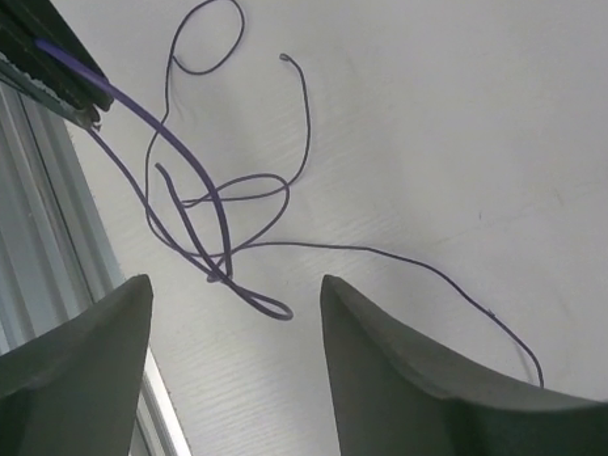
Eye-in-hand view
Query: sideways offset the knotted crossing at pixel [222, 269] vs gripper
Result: 0.3 inches left
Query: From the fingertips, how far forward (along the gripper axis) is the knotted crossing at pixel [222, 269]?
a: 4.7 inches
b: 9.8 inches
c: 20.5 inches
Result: a
